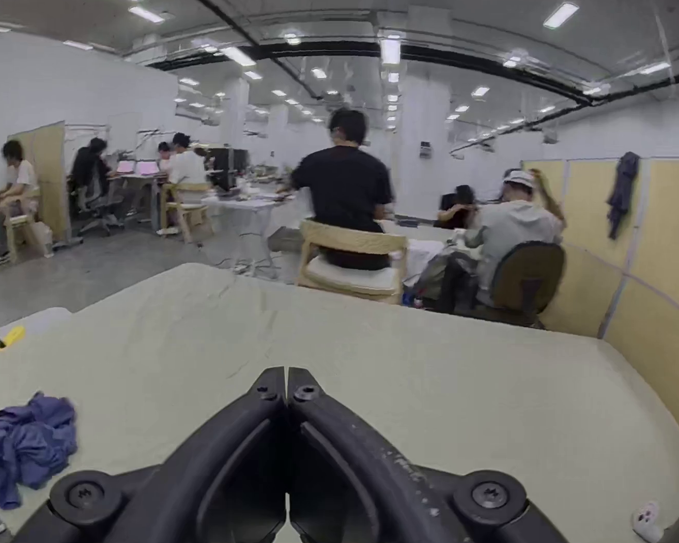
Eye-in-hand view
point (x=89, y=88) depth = 297 cm
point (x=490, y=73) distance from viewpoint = 473 cm
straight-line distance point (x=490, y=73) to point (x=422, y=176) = 283 cm
